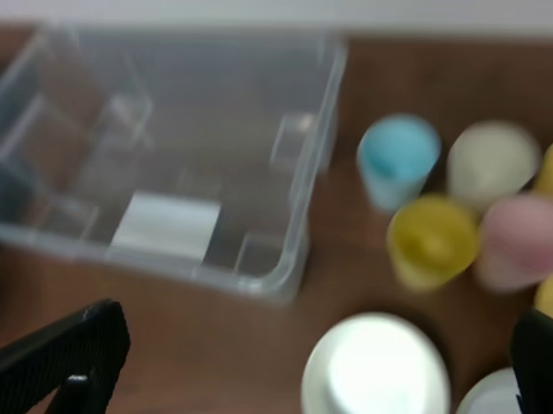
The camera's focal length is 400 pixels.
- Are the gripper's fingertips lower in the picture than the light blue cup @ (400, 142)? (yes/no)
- Yes
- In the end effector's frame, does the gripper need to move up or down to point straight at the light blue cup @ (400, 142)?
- Down
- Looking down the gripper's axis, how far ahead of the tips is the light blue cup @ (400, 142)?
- About 13.0 inches
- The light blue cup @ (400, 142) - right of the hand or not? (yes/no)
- Yes
